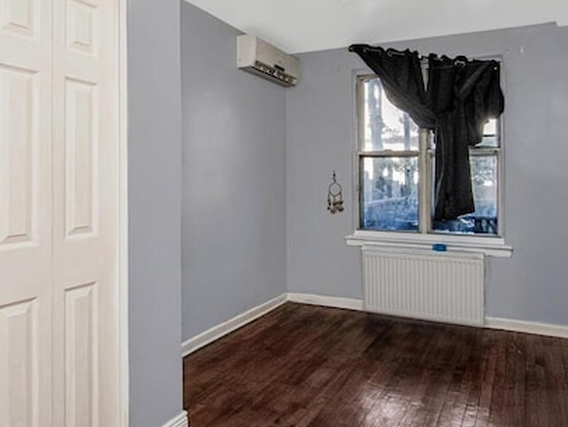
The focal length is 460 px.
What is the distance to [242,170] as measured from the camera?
4.17m

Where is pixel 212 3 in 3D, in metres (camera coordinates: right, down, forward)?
(-0.53, -1.57, 3.42)

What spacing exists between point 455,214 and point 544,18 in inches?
67.6

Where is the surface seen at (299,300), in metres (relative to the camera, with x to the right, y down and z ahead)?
(0.16, 0.90, 4.86)

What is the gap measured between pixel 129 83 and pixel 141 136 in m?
0.24

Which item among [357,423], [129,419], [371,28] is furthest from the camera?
[371,28]

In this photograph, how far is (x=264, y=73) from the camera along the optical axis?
13.8 feet

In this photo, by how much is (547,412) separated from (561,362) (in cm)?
83

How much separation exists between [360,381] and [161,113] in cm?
206

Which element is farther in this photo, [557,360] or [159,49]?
[557,360]

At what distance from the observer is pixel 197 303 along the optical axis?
3.63 metres

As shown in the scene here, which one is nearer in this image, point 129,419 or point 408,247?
point 129,419

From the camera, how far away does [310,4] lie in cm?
340

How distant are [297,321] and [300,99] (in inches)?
86.8

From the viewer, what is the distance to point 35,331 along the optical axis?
1.74 metres

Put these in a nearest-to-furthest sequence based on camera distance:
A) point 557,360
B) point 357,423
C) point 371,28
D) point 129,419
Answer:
1. point 129,419
2. point 357,423
3. point 557,360
4. point 371,28

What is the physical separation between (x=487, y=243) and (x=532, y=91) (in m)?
1.33

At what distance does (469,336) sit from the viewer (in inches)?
151

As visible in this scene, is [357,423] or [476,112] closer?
[357,423]

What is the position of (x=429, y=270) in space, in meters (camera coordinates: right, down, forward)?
(1.28, 0.49, 4.07)

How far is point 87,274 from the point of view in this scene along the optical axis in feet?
6.28

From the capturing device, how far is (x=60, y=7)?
68.7 inches

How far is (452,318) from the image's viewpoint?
13.2 feet
